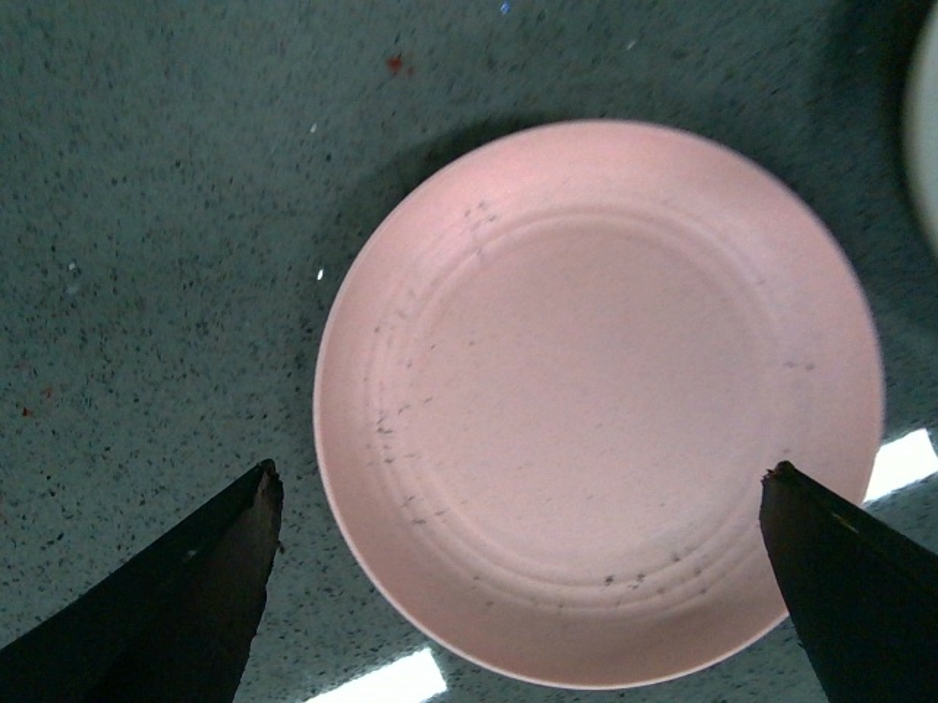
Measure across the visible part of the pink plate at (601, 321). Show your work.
Actual span ≈ 22.5 cm
Edges: (437, 639), (751, 163)
Span in the image = √((751 - 437)² + (639 - 163)²) = 570 px
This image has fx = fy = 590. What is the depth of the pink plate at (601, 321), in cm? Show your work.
Distance = focal length × actual span / span in the image = 590 × 22.5 / 570 = 23.3 cm
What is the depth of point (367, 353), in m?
0.247
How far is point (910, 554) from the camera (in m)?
0.076
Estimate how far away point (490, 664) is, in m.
0.228
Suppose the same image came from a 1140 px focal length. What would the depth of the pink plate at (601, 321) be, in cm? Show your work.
Distance = focal length × actual span / span in the image = 1140 × 22.5 / 570 = 45.0 cm
